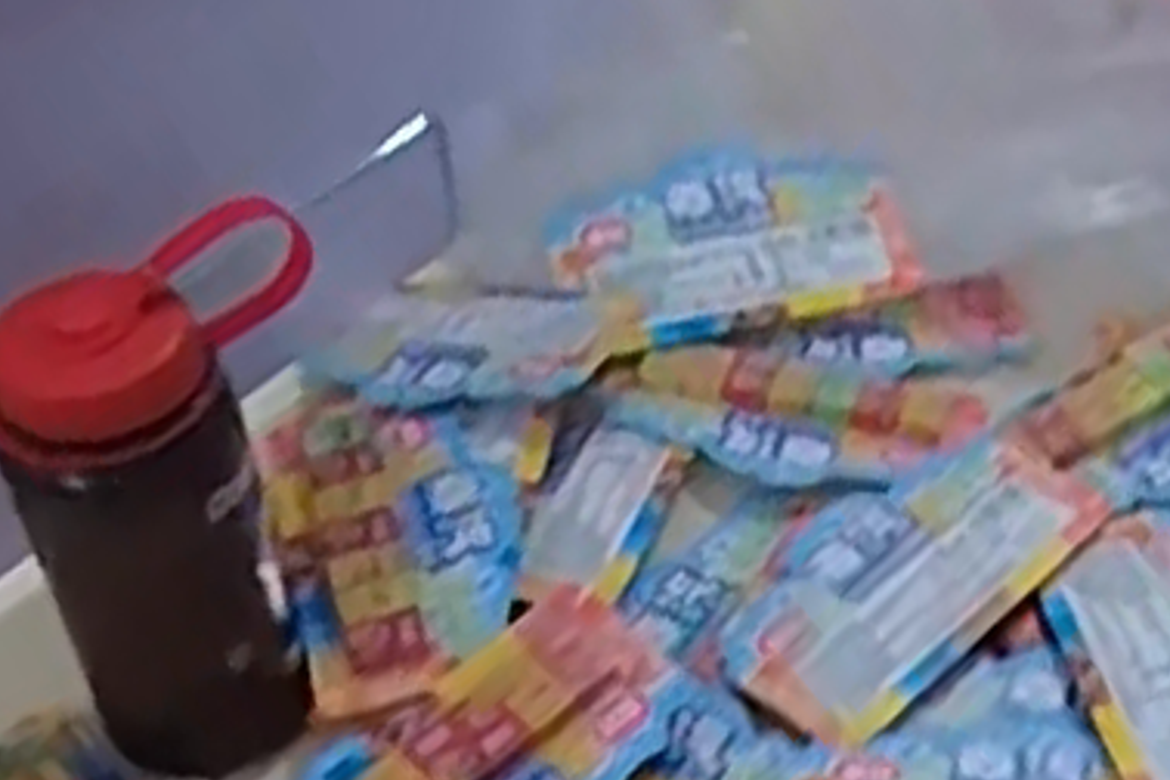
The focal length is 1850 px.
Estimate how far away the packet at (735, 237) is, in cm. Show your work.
Opposite edges: (550, 274), (896, 209)
Actual span: about 14.1 cm
Apparent span = sqrt((896 - 550)^2 + (274 - 209)^2) = 352 px
Depth = focal length * actual span / apparent span = 1850 * 14.1 / 352 = 74.1 cm
